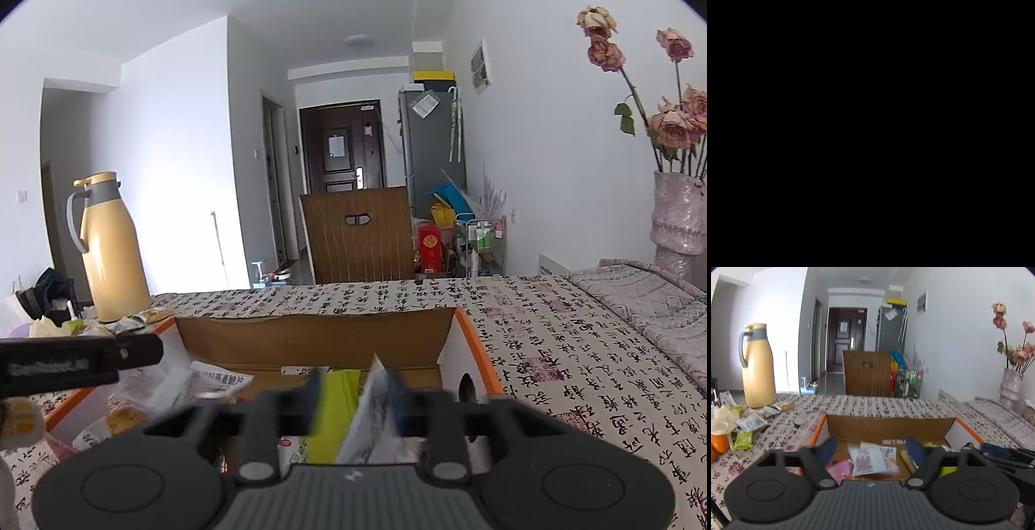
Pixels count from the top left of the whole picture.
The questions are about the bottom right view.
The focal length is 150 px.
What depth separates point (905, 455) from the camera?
30.4 cm

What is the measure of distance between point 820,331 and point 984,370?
3.814 meters

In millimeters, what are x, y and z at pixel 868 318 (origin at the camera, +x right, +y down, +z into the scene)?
(-96, -2540, 4142)

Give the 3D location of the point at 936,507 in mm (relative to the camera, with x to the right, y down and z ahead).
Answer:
(24, 39, 43)

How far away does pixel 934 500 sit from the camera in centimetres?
4.5

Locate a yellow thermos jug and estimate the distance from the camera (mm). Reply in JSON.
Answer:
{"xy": [758, 366], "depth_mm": 412}

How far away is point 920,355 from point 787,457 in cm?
231.6

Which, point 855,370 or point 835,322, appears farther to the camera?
point 835,322

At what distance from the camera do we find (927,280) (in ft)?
5.242

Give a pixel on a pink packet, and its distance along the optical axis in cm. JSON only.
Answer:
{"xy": [840, 469], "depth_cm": 21.7}

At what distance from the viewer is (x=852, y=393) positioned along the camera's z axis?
1144 millimetres

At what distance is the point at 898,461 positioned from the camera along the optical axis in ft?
0.967

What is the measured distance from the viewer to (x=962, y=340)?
3.686 feet

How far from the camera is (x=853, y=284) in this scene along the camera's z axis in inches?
126.68

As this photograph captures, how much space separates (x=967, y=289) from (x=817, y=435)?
158.6 cm

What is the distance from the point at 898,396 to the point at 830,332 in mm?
3344

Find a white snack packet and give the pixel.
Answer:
(873, 461)

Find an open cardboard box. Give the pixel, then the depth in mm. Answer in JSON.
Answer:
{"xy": [889, 428], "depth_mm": 344}

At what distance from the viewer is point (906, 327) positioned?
9.010 feet

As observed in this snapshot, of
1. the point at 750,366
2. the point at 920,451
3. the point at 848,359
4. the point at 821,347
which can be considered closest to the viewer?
the point at 920,451

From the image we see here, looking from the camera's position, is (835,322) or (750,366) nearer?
(750,366)
